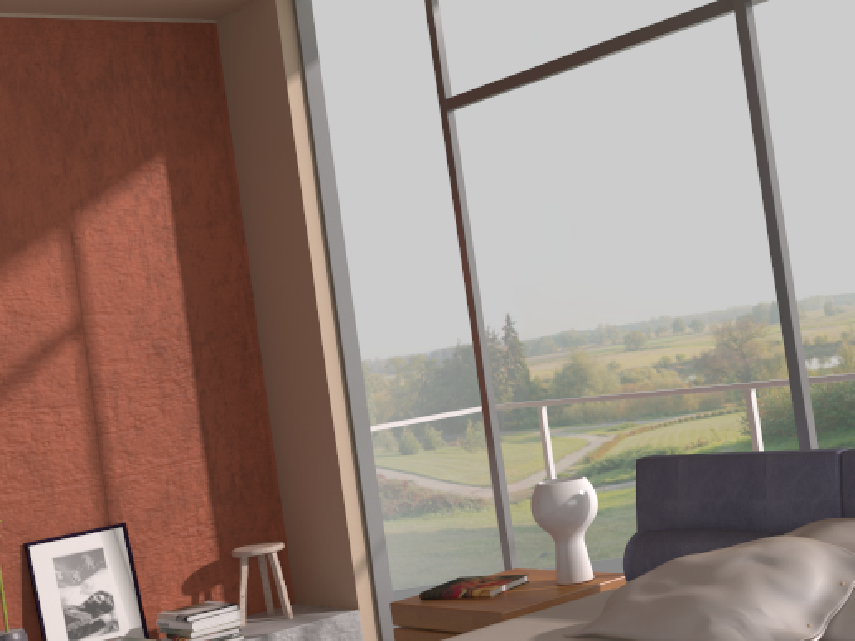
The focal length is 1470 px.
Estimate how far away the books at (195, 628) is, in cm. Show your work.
Opposite edges: (158, 630), (241, 623)
Real size: about 36.6 cm
Size in pixels = sqrt((241 - 158)^2 + (630 - 623)^2) = 83 px
Depth = focal length * real size / size in pixels = 1470 * 36.6 / 83 = 648.2 cm
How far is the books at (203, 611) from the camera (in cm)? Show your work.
Opposite edges: (157, 615), (238, 608)
Real size: about 35.7 cm
Size in pixels = sqrt((238 - 157)^2 + (615 - 608)^2) = 81 px
Depth = focal length * real size / size in pixels = 1470 * 35.7 / 81 = 647.9 cm
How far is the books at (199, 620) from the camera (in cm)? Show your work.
Opposite edges: (157, 625), (241, 617)
Real size: about 37.1 cm
Size in pixels = sqrt((241 - 157)^2 + (625 - 617)^2) = 84 px
Depth = focal length * real size / size in pixels = 1470 * 37.1 / 84 = 649.2 cm
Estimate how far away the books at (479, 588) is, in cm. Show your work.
Opposite edges: (421, 592), (525, 583)
Real size: about 35.3 cm
Size in pixels = sqrt((525 - 421)^2 + (592 - 583)^2) = 104 px
Depth = focal length * real size / size in pixels = 1470 * 35.3 / 104 = 499.0 cm
